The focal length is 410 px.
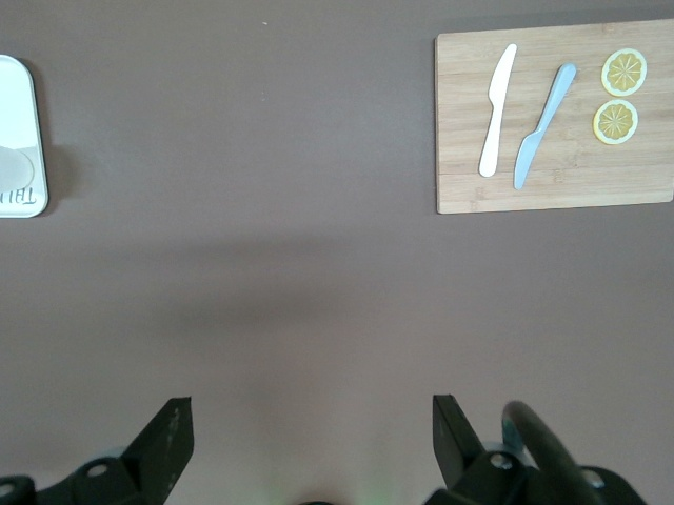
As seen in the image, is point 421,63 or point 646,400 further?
point 646,400

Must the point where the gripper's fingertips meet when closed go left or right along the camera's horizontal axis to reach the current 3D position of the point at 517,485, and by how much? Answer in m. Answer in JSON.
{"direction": "right", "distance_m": 0.052}

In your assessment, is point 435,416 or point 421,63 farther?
point 421,63

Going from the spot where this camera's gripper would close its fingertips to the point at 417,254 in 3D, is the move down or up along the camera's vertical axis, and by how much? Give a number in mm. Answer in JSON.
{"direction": "up", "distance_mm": 60}

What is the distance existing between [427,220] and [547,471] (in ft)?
1.644

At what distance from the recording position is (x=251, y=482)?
0.676 metres

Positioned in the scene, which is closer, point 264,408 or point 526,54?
point 526,54

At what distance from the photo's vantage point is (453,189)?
57.3 cm

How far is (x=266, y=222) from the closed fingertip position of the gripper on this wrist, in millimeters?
453

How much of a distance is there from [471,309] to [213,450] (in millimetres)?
474

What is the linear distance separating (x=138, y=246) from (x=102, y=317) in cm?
13.0

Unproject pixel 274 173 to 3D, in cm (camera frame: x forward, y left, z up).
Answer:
(58.0, 9.3, 11.6)

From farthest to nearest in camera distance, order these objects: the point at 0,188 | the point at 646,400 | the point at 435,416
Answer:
the point at 646,400, the point at 0,188, the point at 435,416

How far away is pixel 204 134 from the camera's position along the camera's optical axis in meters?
0.571

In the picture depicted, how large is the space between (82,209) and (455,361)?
1.982ft

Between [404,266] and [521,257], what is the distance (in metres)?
0.172

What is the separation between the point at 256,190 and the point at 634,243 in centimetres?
55.7

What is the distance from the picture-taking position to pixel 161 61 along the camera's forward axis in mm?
553

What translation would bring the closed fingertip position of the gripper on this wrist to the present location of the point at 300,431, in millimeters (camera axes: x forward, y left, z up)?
(493, 52, -228)

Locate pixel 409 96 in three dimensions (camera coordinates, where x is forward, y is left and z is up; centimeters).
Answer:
(55.8, -9.6, 21.7)

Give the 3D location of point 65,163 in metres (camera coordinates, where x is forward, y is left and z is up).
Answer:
(0.581, 0.394, 0.131)

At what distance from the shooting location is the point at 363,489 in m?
0.676

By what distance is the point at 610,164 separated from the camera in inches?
22.22

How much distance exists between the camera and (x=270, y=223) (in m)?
0.594

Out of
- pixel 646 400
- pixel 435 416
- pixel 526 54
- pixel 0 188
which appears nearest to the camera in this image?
pixel 435 416

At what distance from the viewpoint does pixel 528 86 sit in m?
0.546

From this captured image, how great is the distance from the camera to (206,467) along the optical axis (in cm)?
67.1
